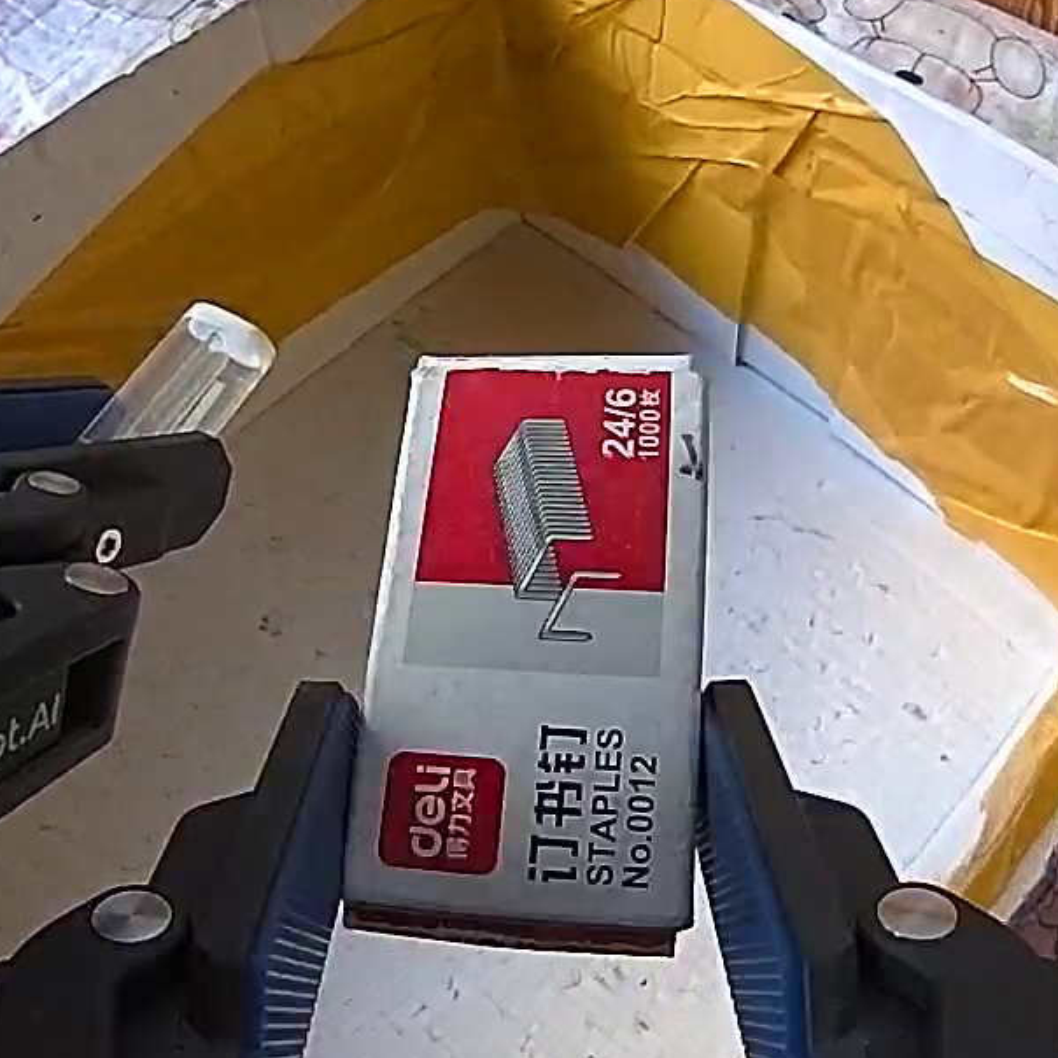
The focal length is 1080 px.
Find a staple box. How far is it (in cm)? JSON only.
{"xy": [529, 647], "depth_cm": 11.6}
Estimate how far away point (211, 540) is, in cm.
28.7
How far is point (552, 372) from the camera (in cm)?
13.3
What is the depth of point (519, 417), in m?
0.131
